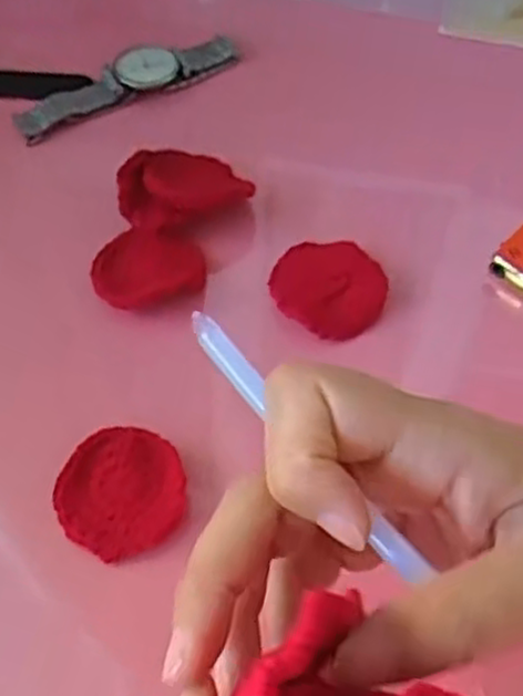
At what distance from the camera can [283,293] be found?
0.36m

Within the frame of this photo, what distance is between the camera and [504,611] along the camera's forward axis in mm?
184

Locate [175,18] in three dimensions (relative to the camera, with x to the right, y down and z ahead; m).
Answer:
(-0.051, -0.190, 0.504)

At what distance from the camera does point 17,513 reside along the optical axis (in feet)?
2.93

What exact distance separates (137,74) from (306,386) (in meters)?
0.29

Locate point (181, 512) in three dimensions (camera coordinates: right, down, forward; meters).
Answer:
(-0.030, 0.062, 0.302)

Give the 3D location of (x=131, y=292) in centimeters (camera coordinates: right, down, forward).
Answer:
(-5.6, -2.3, 35.7)

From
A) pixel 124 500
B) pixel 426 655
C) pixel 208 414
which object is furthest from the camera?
pixel 208 414

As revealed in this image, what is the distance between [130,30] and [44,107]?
13.3cm

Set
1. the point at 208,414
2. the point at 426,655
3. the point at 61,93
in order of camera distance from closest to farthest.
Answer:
the point at 426,655 < the point at 61,93 < the point at 208,414

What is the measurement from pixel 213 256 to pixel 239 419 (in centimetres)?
50.2

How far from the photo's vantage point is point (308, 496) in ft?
0.61

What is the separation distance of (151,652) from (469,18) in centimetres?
70.7

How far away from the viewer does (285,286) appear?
0.36m

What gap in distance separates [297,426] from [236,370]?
3.2cm

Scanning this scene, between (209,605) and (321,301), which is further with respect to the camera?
(321,301)

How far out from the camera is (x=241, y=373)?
215 mm

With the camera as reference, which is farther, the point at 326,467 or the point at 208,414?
the point at 208,414

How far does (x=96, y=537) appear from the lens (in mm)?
301

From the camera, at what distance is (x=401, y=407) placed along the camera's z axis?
0.656 feet

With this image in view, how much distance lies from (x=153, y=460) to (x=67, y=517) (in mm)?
39

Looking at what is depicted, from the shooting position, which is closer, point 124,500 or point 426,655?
point 426,655

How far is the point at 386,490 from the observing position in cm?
20.4
